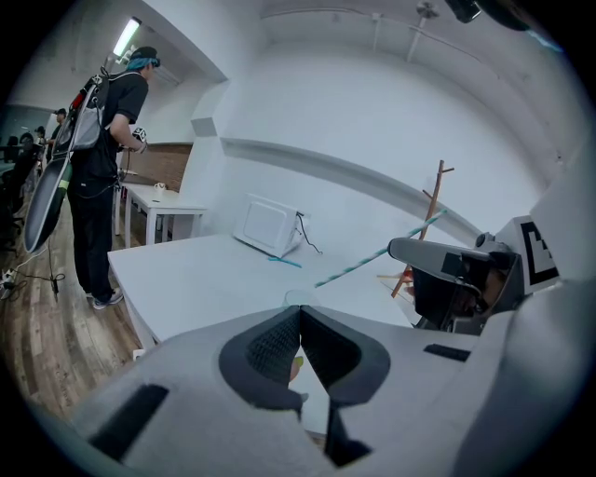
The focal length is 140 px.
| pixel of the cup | (300, 298) |
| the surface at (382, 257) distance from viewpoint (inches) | 41.6 |
